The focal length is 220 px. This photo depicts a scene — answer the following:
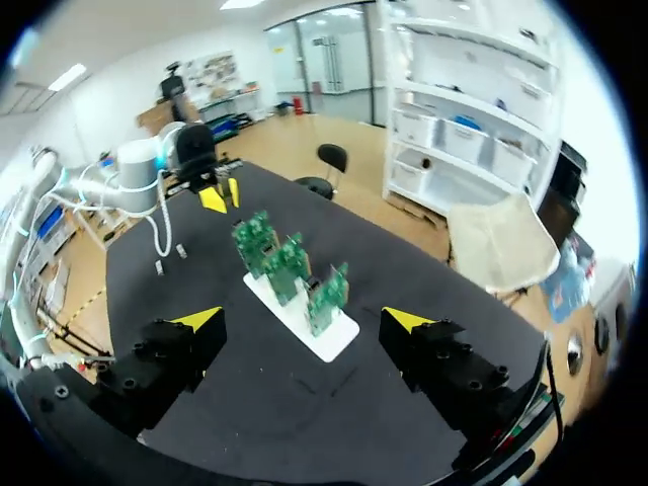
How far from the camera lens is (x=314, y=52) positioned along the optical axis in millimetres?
2791

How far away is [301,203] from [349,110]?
3.488 metres

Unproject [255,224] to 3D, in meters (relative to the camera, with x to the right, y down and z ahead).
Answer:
(-0.081, -0.018, 0.307)

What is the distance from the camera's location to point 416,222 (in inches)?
58.95

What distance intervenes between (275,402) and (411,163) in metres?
1.554

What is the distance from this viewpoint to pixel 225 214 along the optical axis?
0.576 meters

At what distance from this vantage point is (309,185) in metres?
1.332

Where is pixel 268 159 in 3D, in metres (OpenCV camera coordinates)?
(-0.519, -0.951, 2.499)

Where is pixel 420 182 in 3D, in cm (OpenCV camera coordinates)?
(79.5, -38.7, 136.9)

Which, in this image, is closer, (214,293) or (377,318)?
(377,318)

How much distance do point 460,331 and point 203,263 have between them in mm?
494

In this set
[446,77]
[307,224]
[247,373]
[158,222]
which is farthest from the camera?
[446,77]

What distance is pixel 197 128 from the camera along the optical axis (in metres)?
0.270

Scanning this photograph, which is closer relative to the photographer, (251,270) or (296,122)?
(251,270)

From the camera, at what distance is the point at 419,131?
3.623 feet

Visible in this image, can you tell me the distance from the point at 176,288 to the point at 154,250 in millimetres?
190

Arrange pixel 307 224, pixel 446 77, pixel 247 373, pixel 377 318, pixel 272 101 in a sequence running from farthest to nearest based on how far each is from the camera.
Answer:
pixel 272 101 → pixel 446 77 → pixel 307 224 → pixel 377 318 → pixel 247 373

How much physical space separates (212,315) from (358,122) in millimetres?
3854

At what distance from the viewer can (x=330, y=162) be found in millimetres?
1252

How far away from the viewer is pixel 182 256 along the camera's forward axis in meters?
0.466

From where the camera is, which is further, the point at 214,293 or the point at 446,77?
the point at 446,77

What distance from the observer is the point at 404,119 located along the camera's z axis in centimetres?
114.2

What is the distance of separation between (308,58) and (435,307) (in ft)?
14.289
